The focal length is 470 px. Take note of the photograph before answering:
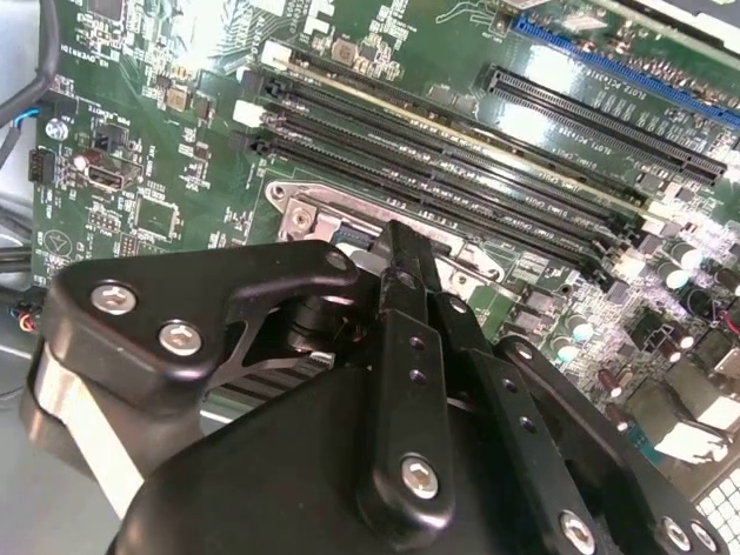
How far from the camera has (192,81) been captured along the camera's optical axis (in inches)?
6.66

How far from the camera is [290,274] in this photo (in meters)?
0.098

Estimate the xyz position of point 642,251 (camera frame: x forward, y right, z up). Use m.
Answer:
(0.173, 0.102, 0.010)

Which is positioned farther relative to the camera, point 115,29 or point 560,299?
point 560,299

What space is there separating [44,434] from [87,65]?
0.483 feet

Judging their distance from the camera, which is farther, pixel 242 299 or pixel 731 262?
pixel 731 262

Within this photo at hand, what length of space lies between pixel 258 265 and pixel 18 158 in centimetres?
17.4

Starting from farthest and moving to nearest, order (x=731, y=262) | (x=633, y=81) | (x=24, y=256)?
(x=24, y=256), (x=731, y=262), (x=633, y=81)

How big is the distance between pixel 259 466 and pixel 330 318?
5.1 cm

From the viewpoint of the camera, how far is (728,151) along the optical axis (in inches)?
6.64

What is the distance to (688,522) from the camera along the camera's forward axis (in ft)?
0.268

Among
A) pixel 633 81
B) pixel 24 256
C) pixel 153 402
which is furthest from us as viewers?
pixel 24 256

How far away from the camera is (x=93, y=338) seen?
0.212 ft

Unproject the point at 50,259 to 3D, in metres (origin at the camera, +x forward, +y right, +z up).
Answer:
(0.207, -0.144, 0.008)

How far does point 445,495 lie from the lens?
62mm

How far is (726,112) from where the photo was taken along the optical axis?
153mm

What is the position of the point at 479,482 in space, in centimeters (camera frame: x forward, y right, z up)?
(7.6, 1.8, -3.3)

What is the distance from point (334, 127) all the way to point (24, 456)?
0.181 m

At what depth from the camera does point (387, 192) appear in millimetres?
181

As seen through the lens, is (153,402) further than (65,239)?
No

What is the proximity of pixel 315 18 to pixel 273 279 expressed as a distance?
109mm

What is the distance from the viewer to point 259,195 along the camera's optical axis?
187 millimetres

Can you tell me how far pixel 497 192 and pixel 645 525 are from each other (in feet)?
0.414
